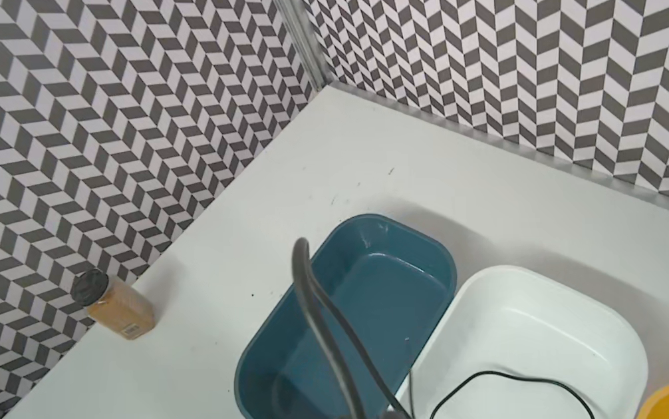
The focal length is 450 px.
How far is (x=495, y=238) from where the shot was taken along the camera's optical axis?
553mm

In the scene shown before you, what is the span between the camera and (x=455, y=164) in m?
0.634

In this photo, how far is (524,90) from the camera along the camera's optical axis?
539 mm

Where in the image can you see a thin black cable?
[322, 328]

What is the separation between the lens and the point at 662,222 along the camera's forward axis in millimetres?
492

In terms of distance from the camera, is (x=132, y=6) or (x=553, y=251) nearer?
(x=553, y=251)

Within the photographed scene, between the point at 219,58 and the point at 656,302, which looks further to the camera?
the point at 219,58

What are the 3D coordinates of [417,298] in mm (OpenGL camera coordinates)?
(99, -96, -522)

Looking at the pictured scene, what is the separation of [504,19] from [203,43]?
0.439 meters

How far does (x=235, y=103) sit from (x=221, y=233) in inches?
8.39

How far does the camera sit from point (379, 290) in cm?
54.5

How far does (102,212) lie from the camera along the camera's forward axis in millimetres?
676

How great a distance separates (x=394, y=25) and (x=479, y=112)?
0.552ft

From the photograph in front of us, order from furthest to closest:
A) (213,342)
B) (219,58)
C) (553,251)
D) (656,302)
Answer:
(219,58) > (213,342) > (553,251) > (656,302)

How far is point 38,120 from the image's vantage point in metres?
0.574

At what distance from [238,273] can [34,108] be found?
327 mm

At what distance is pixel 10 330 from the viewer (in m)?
0.650

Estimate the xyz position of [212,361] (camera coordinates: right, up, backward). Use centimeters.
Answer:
(-15.2, -18.0, -57.7)
